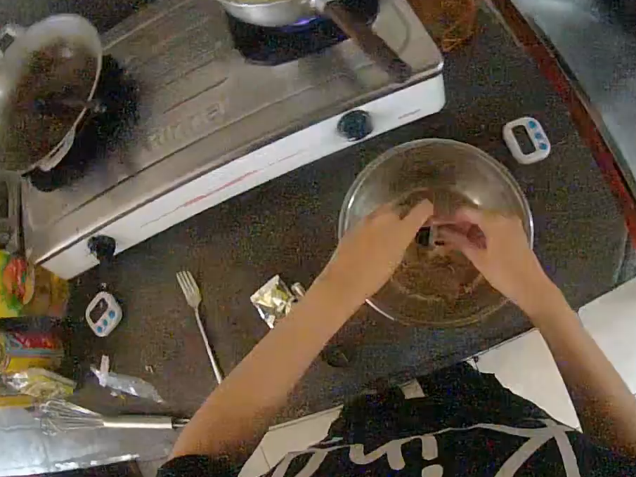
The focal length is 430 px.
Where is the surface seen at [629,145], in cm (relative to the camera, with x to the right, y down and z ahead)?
(48.8, -14.8, 53.8)

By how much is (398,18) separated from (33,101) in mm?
575

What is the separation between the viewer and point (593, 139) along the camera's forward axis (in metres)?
0.56

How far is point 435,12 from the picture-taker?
0.62 meters

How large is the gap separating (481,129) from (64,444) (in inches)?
36.17

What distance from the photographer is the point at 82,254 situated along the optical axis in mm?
621

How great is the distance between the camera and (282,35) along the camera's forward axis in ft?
1.87

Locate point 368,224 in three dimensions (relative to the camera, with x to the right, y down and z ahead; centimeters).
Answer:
(5.2, -1.5, 44.3)

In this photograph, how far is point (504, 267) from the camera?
1.368ft

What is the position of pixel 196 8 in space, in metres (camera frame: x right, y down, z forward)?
(-0.203, -0.368, 0.606)

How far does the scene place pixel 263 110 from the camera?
0.57m

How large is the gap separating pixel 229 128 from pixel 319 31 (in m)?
0.19

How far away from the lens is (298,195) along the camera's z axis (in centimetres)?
64.3

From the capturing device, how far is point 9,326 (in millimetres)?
579

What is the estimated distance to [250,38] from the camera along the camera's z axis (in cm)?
58.0

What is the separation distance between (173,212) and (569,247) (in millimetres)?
572

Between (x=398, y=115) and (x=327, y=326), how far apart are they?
0.31 metres
